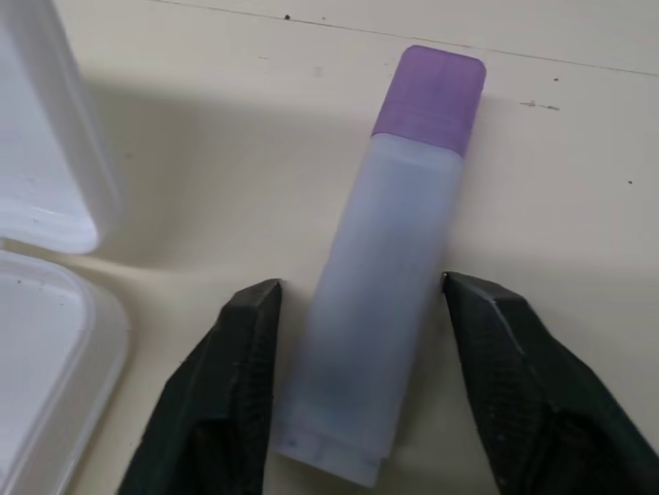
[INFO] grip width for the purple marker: 25 mm
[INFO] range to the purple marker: 83 mm
